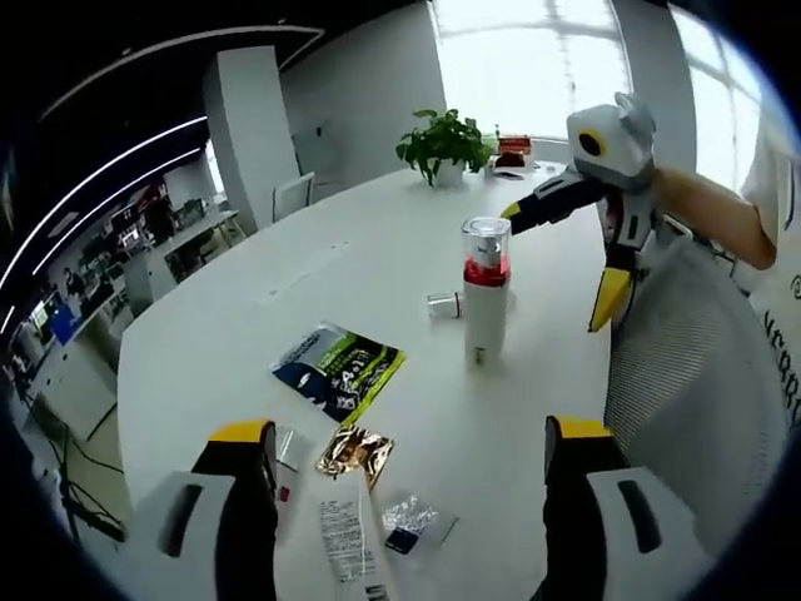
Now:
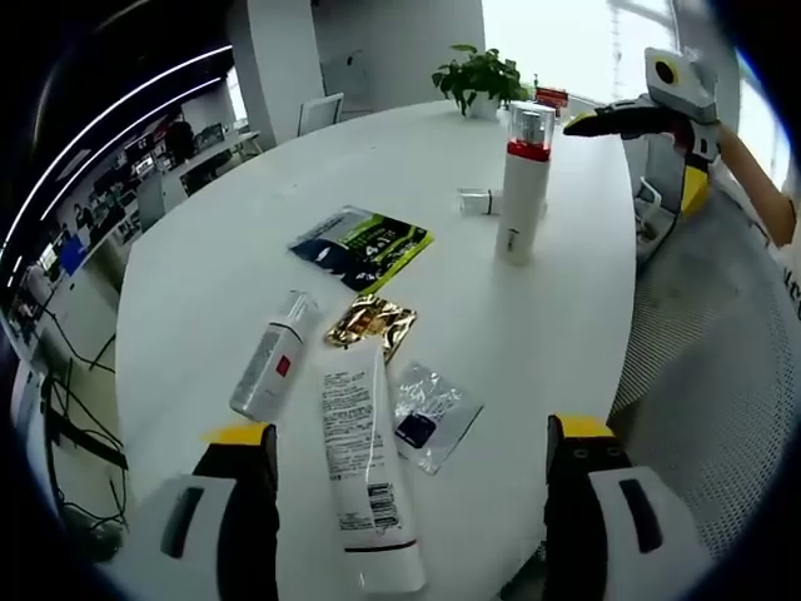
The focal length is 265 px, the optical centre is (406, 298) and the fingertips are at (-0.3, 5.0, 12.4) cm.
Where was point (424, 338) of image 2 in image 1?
[403, 462]
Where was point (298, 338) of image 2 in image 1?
[292, 470]
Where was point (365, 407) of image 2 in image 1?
[356, 531]
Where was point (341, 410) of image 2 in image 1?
[336, 532]
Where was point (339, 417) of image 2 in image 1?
[336, 538]
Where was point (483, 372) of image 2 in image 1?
[457, 489]
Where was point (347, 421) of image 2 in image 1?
[342, 541]
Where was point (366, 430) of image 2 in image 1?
[358, 548]
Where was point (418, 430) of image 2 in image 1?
[404, 541]
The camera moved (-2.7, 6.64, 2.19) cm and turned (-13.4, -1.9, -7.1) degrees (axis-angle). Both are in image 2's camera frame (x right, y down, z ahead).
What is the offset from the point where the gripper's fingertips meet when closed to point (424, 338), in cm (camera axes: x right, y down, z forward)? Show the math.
Match in image 1: (403, 462)
Lens distortion: too large to triangulate
Depth ≈ 21.9 cm
Right of the camera = (x - centre x) × depth / focal length = (424 - 406) × 21.9 / 265 = 1.5 cm
Down from the camera = (y - centre y) × depth / focal length = (338 - 298) × 21.9 / 265 = 3.3 cm
Offset = (right, down, depth) - fingertips = (1.5, 3.3, 21.9) - (-0.3, 5.0, 12.4) = (1.8, -1.7, 9.5) cm
Is that point where the fingertips would close? no
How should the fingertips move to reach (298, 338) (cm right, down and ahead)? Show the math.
Match in image 1: (292, 470)
Lens distortion: too large to triangulate
Depth ≈ 21.3 cm
Right of the camera ≈ -9.3 cm
Down from the camera ≈ 3.4 cm
Offset = (right, down, depth) - fingertips = (-9.3, 3.4, 21.3) - (-0.3, 5.0, 12.4) = (-9.0, -1.6, 8.9) cm
Is that point where the fingertips would close? no
